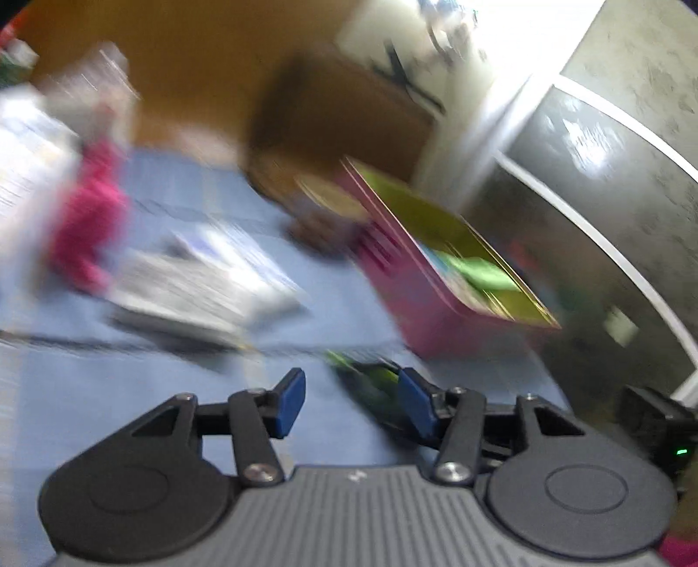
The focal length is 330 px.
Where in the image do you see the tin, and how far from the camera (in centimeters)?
(436, 279), 29.1 centimeters

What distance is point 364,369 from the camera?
239 millimetres

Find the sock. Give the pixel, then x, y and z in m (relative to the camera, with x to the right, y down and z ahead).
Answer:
(87,218), at (-0.163, -0.049, 0.141)

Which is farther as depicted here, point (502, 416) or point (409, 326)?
point (409, 326)

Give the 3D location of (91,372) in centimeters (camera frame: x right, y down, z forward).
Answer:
(-14.0, 3.8, 12.6)

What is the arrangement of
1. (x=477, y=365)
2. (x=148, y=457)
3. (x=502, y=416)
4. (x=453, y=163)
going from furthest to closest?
(x=453, y=163), (x=477, y=365), (x=502, y=416), (x=148, y=457)

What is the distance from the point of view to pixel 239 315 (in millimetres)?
207

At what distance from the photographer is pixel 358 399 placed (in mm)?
224

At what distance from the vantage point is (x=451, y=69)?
54.0cm

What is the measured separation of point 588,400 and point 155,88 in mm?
955

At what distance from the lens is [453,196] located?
0.772 metres

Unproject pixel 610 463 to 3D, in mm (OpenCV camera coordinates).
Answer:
(58, 37, 50)

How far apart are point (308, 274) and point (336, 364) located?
0.106 m

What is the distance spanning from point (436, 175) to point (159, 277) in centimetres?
72.1

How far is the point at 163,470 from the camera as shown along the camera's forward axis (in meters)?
0.054

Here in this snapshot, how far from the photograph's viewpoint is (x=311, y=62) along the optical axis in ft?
1.329

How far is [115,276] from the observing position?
17.8 centimetres

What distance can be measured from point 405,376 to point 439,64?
0.663m

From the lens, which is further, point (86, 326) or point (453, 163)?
point (453, 163)
